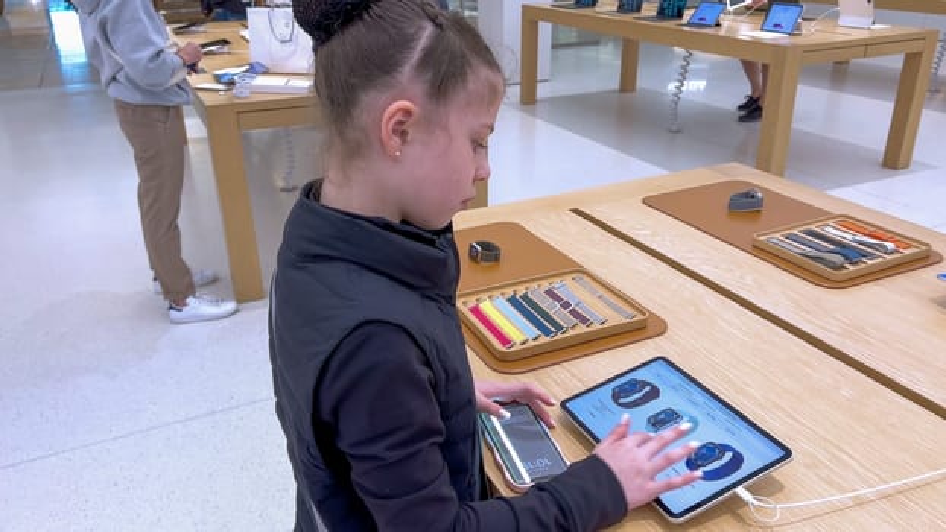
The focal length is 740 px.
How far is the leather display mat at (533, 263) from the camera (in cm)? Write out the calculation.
Opposite edges: (461, 321), (665, 322)
Actual span ≈ 34.7 cm
Span in pixels = sqrt((665 - 461)^2 + (322 - 321)^2) = 204 px
Distance = focal length * actual span / span in pixels = 740 * 34.7 / 204 = 125.9 cm
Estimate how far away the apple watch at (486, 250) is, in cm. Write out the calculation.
Opposite edges: (468, 252), (501, 252)
Actual span ≈ 5.7 cm
Span in pixels = 501 - 468 = 33 px
Distance = focal length * actual span / span in pixels = 740 * 5.7 / 33 = 127.8 cm
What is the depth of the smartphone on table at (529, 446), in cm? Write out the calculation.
Opposite edges: (503, 404), (546, 481)
Actual span ≈ 10.2 cm
Span in pixels = sqrt((546 - 503)^2 + (481 - 404)^2) = 88 px
Distance = focal length * actual span / span in pixels = 740 * 10.2 / 88 = 85.8 cm
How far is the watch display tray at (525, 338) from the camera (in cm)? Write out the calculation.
Opposite edges: (475, 335), (626, 296)
Actual span ≈ 23.3 cm
Span in pixels = sqrt((626 - 475)^2 + (335 - 296)^2) = 156 px
Distance = focal length * actual span / span in pixels = 740 * 23.3 / 156 = 110.5 cm
